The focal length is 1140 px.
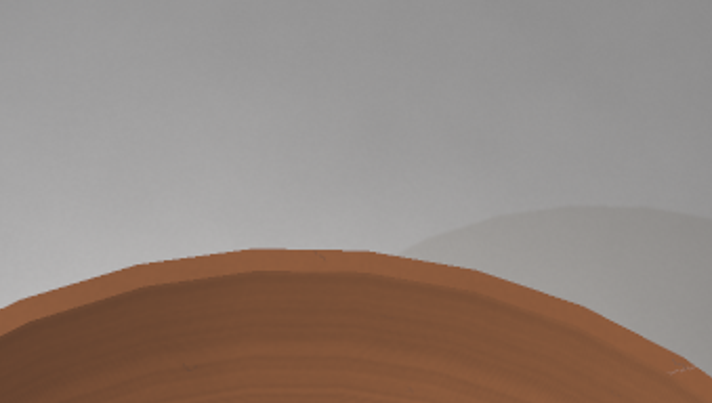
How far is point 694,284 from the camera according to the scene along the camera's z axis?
205mm

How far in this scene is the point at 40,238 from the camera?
0.622 feet

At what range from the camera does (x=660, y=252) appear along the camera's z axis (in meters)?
0.207

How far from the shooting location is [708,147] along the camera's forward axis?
8.72 inches

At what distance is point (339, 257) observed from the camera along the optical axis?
0.453 feet
